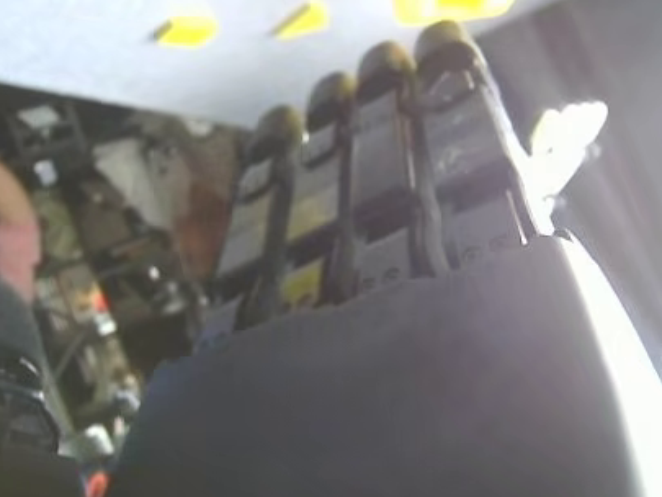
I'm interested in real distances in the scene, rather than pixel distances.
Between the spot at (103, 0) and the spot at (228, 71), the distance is 18.2 centimetres.
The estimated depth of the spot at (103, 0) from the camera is 29.5 centimetres.
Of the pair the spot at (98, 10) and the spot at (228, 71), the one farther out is the spot at (228, 71).
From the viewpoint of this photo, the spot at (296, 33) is 46.3 centimetres away.
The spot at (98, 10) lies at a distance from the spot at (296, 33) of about 20.0 centimetres.
